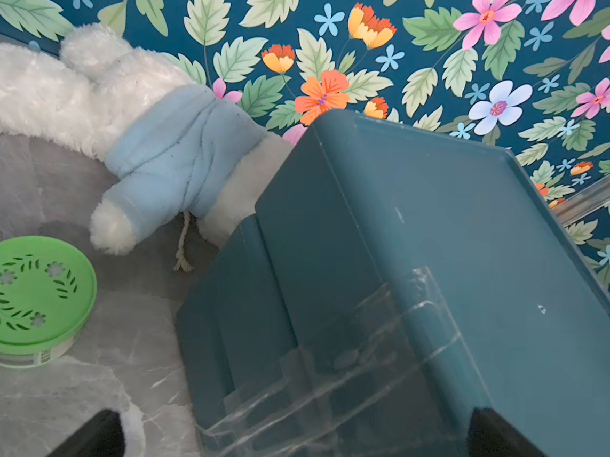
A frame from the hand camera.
**To grab the green lid at column 26, row 290, do I steer left or right?**
left

**Depth estimate for the white plush toy at column 111, row 101, please. [cm] A rough figure will do. Just the number.**
28

**In the gripper's frame of reference, is the white plush toy at column 111, row 101 up or down from the jaws' axis, and how much? [cm] A rough figure will do. Just the number. Positive means up.**
+4

**Tell me whether the jaws would still fall short of the green lid at column 26, row 290 once pushed 20 cm along their axis.**
no

**Looking at the gripper, is the light blue garment at column 175, row 157 off to its left or its right?**
left

